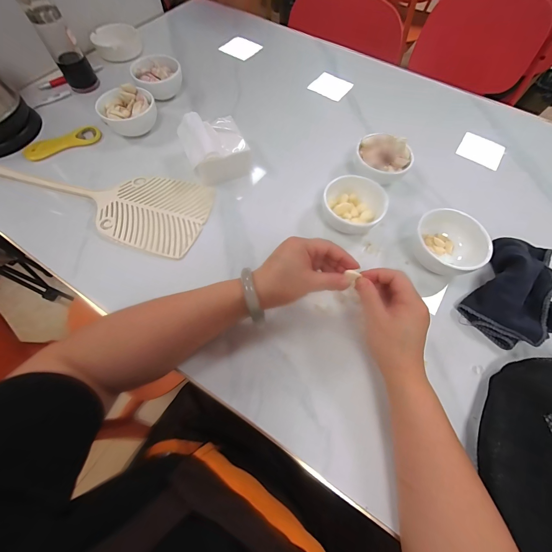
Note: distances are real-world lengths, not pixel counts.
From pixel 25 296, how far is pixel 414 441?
1.505 m

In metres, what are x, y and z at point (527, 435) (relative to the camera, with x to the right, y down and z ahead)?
(0.252, 0.159, 0.254)

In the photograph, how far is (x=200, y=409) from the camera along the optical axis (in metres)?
0.507

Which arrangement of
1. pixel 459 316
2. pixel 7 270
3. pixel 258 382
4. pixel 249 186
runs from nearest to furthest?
pixel 258 382 → pixel 459 316 → pixel 249 186 → pixel 7 270

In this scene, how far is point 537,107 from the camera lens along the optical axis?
150.4 cm

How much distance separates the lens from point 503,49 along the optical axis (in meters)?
0.847

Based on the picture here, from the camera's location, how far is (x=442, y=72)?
3.188ft

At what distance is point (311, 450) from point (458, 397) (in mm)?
186

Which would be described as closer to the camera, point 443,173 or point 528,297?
point 528,297

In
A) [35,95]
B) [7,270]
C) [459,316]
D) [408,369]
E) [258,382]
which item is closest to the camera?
[408,369]

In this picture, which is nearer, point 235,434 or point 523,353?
point 523,353

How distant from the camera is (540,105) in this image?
1.500 meters

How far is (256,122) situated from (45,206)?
54.3 cm

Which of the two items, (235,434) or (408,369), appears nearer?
(408,369)

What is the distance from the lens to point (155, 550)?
17.8 cm

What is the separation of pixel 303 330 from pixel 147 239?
27.4 cm

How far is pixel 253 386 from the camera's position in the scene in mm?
296

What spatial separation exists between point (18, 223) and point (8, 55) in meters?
0.337

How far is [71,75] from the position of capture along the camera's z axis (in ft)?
1.719

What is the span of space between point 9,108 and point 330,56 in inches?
25.89

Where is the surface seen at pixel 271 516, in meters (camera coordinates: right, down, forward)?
(-0.005, 0.228, 0.241)

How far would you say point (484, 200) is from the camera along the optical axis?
533 mm

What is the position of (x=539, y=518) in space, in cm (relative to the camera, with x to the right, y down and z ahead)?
(22.7, 20.9, 21.9)
